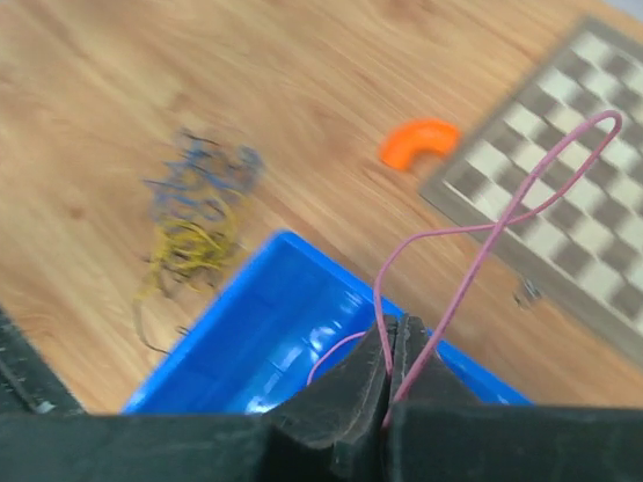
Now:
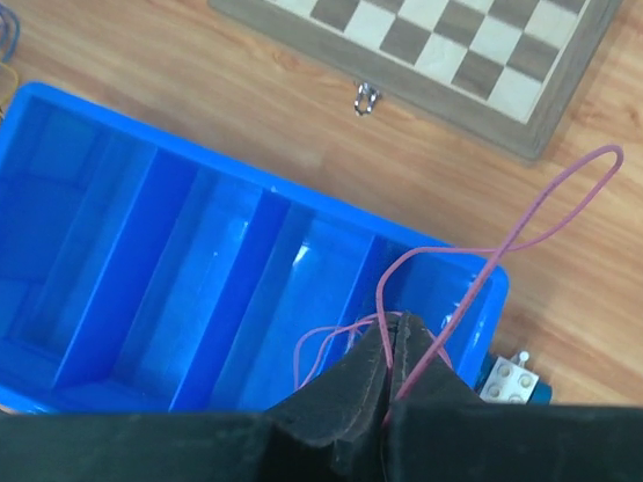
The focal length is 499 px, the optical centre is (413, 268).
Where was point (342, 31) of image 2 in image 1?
[521, 239]
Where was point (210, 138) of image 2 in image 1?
[388, 293]
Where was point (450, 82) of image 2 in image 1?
[604, 301]
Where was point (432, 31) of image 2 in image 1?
[596, 257]
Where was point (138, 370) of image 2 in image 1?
hidden
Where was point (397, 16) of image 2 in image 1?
[570, 239]
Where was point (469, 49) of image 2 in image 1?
[624, 278]
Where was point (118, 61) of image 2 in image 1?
[329, 213]
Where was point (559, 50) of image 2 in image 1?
out of view
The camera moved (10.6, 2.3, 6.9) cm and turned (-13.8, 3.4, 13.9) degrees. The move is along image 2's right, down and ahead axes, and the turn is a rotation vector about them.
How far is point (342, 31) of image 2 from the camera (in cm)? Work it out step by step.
Same point in image 1: (521, 239)
Lens distortion: small
Without the rotation = (521, 239) rotated by (13.8, -3.4, -13.9) degrees = (470, 93)
Shift in x = 470 - 342 = 128 px
Pixels from centre = 470 - 413 = 57 px
Depth = (focal length × move right - pixels from centre × move ahead) / shift = (499 × 10.6 - 57 × 6.9) / 128 = (5289.4 - 393.3) / 128 = 4896.1 / 128 = 38.3 cm
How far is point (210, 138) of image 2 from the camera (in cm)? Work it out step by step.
Same point in image 1: (388, 293)
Lens distortion: small
Without the rotation = (388, 293) rotated by (13.8, -3.4, -13.9) degrees = (350, 182)
Shift in x = 350 - 210 = 140 px
Pixels from centre = 350 - 413 = -63 px
Depth = (focal length × move right - pixels from centre × move ahead) / shift = (499 × 10.6 - (-63) × 6.9) / 140 = (5289.4 - (-434.7)) / 140 = 5724.1 / 140 = 40.9 cm
